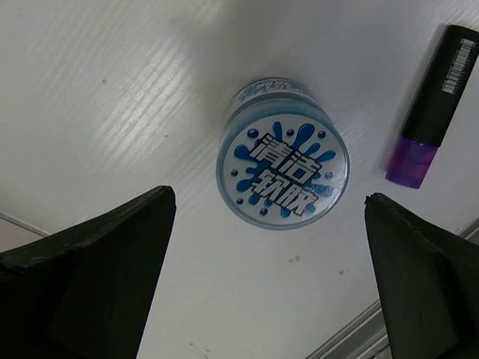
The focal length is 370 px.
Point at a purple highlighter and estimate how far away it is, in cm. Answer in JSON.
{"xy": [437, 101], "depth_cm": 22.9}
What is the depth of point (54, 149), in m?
0.23
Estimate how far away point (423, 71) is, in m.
0.23
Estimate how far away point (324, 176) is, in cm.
17.8
